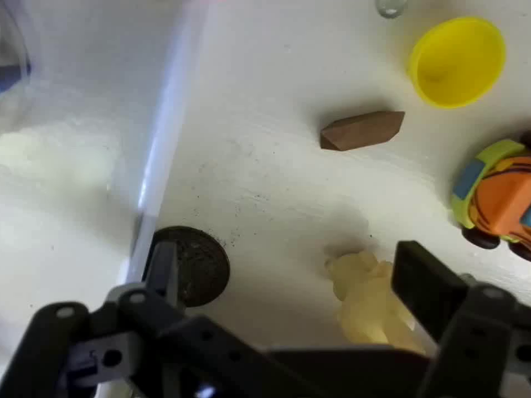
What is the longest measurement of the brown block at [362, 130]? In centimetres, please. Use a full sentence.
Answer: Lengthwise, the brown block at [362, 130] comes in at around 6.5 centimetres.
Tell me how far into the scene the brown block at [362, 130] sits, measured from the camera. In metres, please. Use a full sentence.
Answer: Relative to the camera, the brown block at [362, 130] sits at a depth of 0.325 metres.
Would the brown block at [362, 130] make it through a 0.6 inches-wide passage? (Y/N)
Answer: N
